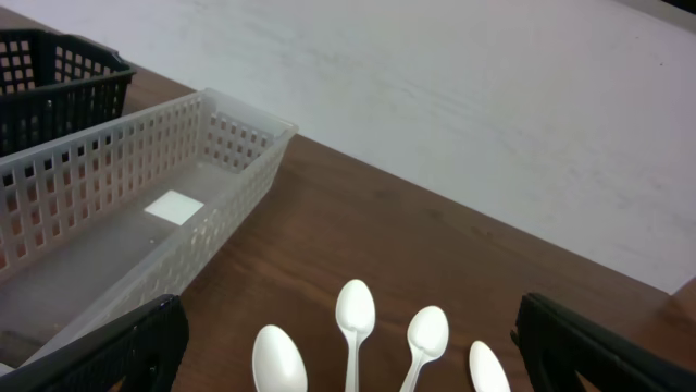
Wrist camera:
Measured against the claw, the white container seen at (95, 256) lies left.
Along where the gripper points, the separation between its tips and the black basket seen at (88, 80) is 11.2 inches.
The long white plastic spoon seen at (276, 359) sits 10.0 inches from the camera.
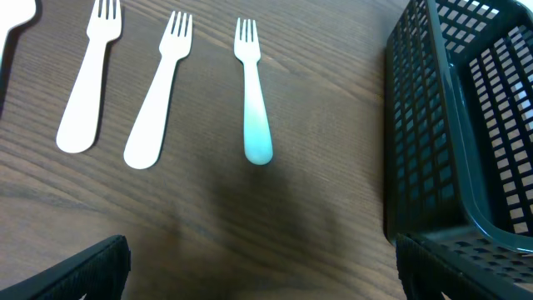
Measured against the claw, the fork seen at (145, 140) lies left.
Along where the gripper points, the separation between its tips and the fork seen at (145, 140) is 4.3 inches.
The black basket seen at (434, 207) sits 6.2 inches from the camera.
